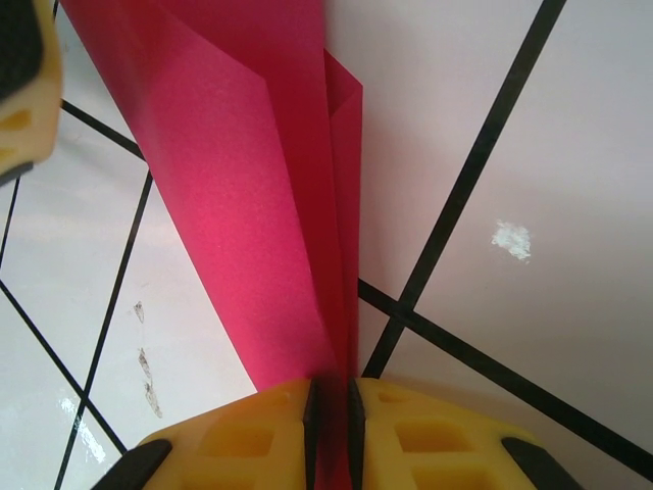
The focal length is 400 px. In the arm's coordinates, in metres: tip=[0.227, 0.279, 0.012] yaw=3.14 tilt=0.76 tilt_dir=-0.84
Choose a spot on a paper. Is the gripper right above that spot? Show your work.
Paper: at (256, 204)
Going straight down, the gripper lands at: (335, 398)
Gap right in the image ≈ -0.006 m
Gap up in the image ≈ 0.043 m
Image right, in the arm's axes = (cos(yaw), sin(yaw)) = (cos(3.14), sin(3.14)) = (-1.000, 0.002)
Image up, in the arm's axes = (-sin(yaw), cos(yaw)) = (-0.002, -1.000)
Move = gap right × image right + gap up × image up = -0.006 × (-1.000, 0.002) + 0.043 × (-0.002, -1.000) = (0.006, -0.043) m
New position = tip + move = (0.227, 0.279) + (0.006, -0.043) = (0.233, 0.236) m
Distance to move = √(0.006² + (-0.043)²) = 0.043 m
Lined up (within 0.02 m)? 0.043 ≥ 0.02, so no
